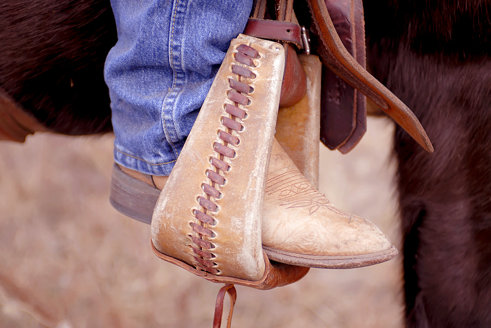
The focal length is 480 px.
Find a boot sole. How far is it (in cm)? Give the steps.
Position in the image: (146, 202)
Opposite edges: (111, 190), (394, 257)
Apparent size = √((394 - 111)² + (257 - 190)²) = 291 px
True size ≈ 31.5 cm
Distance from the camera = focal length · true size / apparent size = 480 · 31.5 / 291 = 52.0 cm
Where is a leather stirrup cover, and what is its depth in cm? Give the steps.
Position in the image: (226, 176)
Opposite edges: (210, 280), (249, 37)
Apparent size = √((249 - 210)² + (280 - 37)²) = 246 px
True size ≈ 22.1 cm
Distance from the camera = focal length · true size / apparent size = 480 · 22.1 / 246 = 43.1 cm
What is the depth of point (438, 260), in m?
0.632
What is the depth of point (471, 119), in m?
0.583
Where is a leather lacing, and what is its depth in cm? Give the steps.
Position in the image: (223, 152)
Opposite edges: (198, 267), (249, 46)
Apparent size = √((249 - 198)² + (267 - 46)²) = 227 px
True size ≈ 20.4 cm
Distance from the camera = focal length · true size / apparent size = 480 · 20.4 / 227 = 43.1 cm
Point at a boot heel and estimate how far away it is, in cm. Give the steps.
Position in the image: (132, 196)
Opposite edges: (112, 174), (151, 221)
Apparent size = √((151 - 112)² + (221 - 174)²) = 61 px
True size ≈ 6.8 cm
Distance from the camera = focal length · true size / apparent size = 480 · 6.8 / 61 = 53.5 cm
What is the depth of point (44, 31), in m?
0.586
